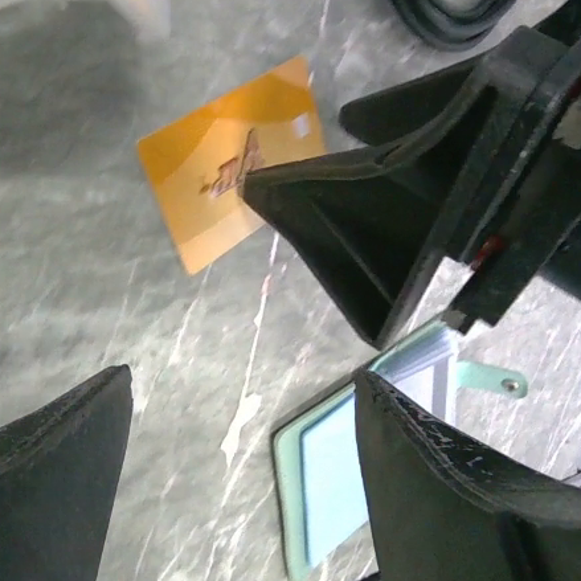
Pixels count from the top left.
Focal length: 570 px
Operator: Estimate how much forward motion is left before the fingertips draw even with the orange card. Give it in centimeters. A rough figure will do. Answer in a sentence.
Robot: It's 11 cm.
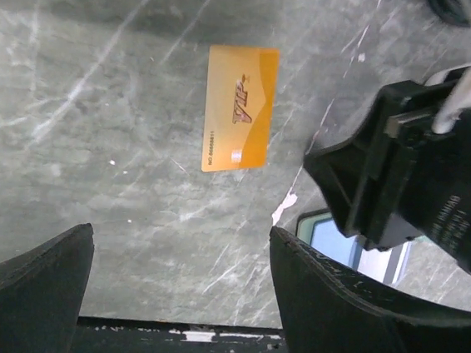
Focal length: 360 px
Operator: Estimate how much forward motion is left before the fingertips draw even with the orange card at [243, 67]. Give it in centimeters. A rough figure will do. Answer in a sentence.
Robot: It's 14 cm.
